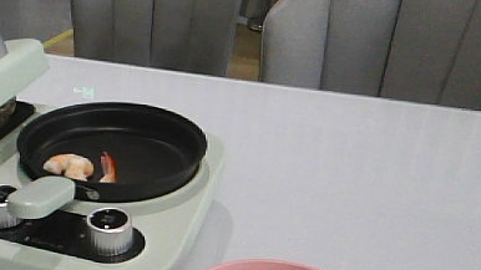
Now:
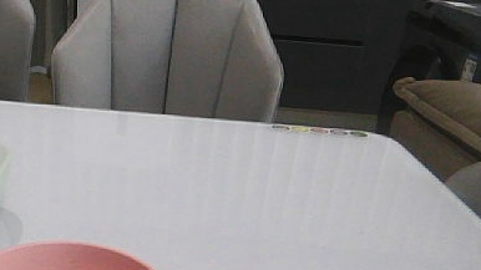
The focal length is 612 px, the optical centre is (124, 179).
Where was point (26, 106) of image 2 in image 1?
[237, 84]
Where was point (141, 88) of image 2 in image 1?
[358, 59]
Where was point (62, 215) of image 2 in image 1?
[273, 214]
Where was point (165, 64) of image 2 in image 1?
[389, 32]
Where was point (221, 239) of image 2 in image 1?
[450, 261]
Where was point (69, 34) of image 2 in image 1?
out of view
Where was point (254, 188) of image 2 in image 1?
out of view
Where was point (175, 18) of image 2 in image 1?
out of view
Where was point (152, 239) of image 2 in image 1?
[370, 252]
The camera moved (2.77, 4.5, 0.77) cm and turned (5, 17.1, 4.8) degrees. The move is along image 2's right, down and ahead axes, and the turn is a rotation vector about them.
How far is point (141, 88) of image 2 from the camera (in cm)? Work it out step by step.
Same point in image 1: (358, 59)
Lens distortion: small
Corrected for the turn = (358, 59) rotated by (-5, -17.1, -4.8) degrees = (156, 109)
Disparity in y = 109 - 88 = 21 px
Pixels from centre = 109 - 179 = -70 px
Depth = (focal length * move down - pixels from centre * move ahead) / disparity = (612 * 4.5 - (-70) * 0.77) / 21 = (2754 - (-53.9)) / 21 = 2807.9 / 21 = 133.7 cm
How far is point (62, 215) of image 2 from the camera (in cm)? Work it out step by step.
Same point in image 1: (273, 214)
Lens distortion: small
Corrected for the turn = (273, 214) rotated by (-5, -17.1, -4.8) degrees = (93, 262)
Disparity in y = 262 - 215 = 47 px
Pixels from centre = 262 - 179 = 83 px
Depth = (focal length * move down - pixels from centre * move ahead) / disparity = (612 * 4.5 - 83 * 0.77) / 47 = (2754 - 63.91) / 47 = 2690.09 / 47 = 57.2 cm
